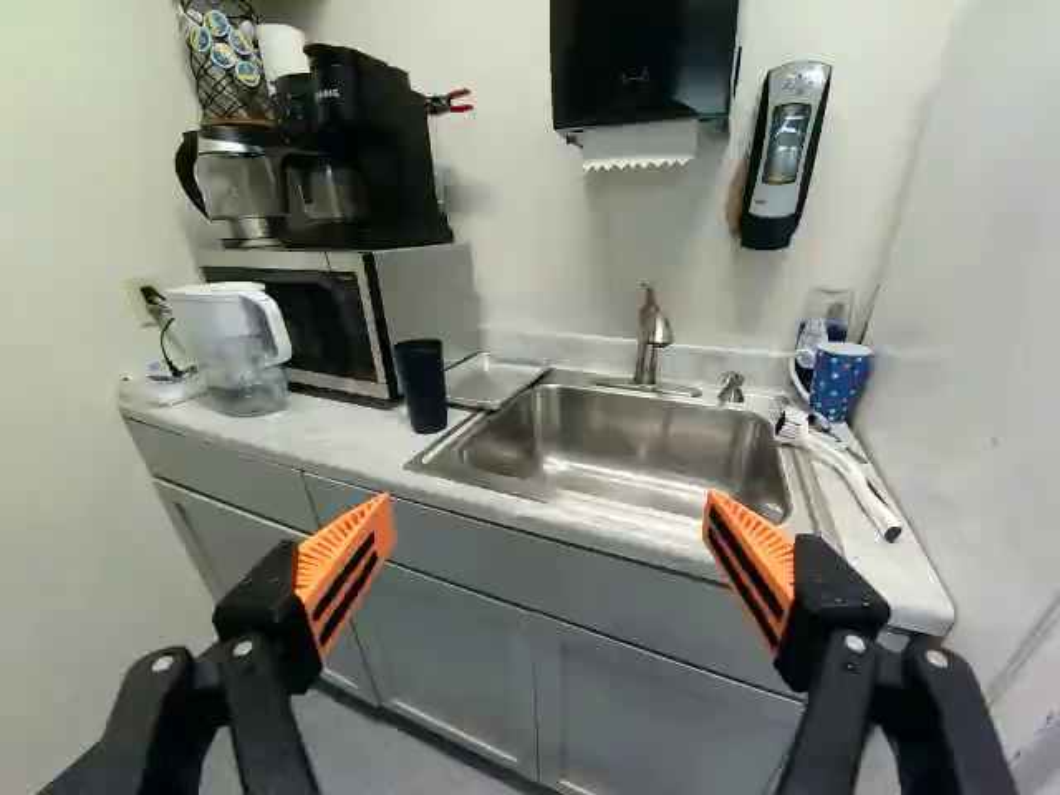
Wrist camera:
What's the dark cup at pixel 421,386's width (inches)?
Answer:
About 3.0 in.
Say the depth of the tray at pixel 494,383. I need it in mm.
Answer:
About 1013 mm.
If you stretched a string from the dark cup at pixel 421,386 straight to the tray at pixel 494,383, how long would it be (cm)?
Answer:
About 28.7 cm.
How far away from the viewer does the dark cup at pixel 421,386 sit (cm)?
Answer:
About 74.6 cm.
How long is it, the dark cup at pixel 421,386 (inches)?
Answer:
About 7.0 in.
